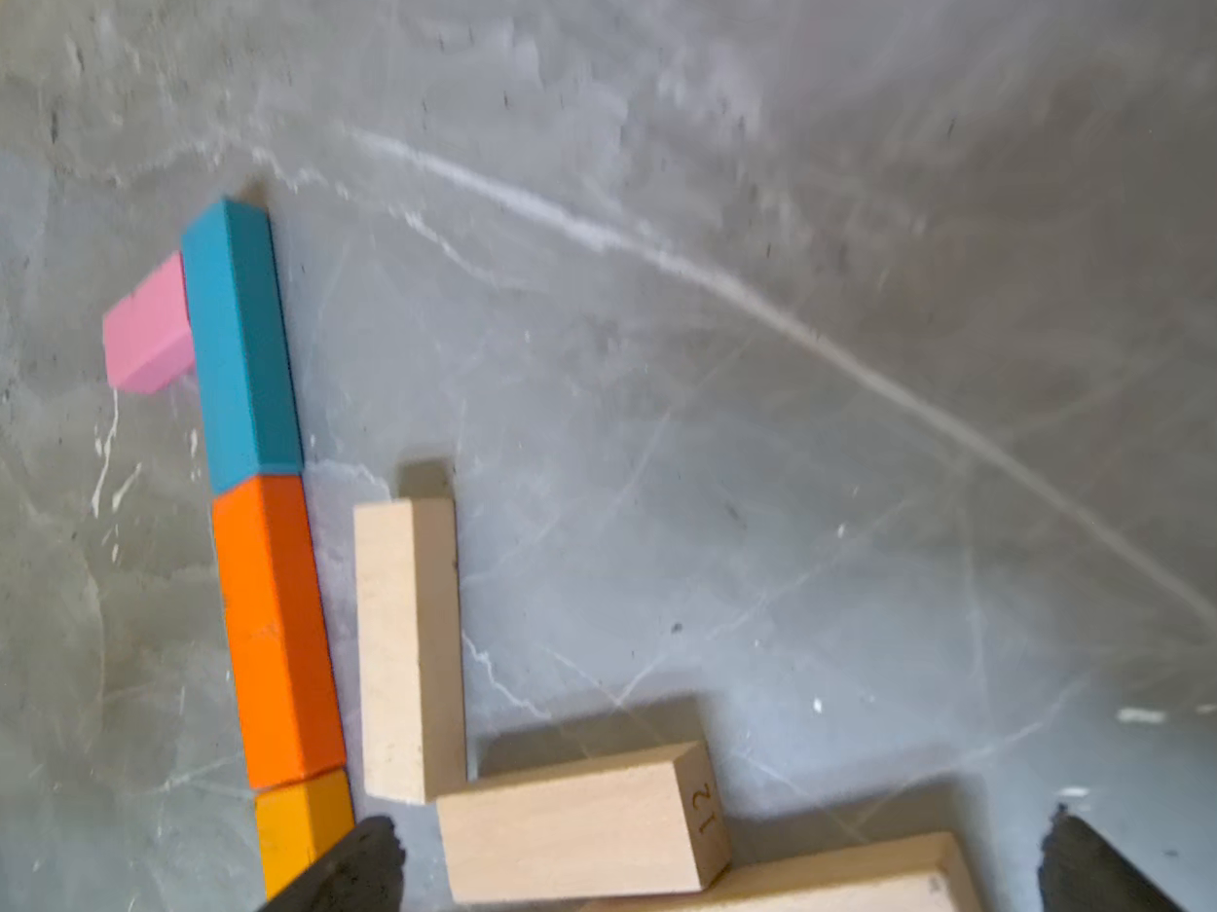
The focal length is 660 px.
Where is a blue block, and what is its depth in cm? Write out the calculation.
Position in the image: (234, 308)
Opposite edges: (220, 201), (257, 474)
Size in the image = √((257 - 220)² + (474 - 201)²) = 275 px
Physical size ≈ 9.2 cm
Distance = focal length · physical size / size in the image = 660 · 9.2 / 275 = 22.1 cm
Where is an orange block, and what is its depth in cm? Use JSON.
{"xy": [279, 664], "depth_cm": 20.4}
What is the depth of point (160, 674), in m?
0.268
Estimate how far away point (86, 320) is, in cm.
30.7
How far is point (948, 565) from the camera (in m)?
0.129
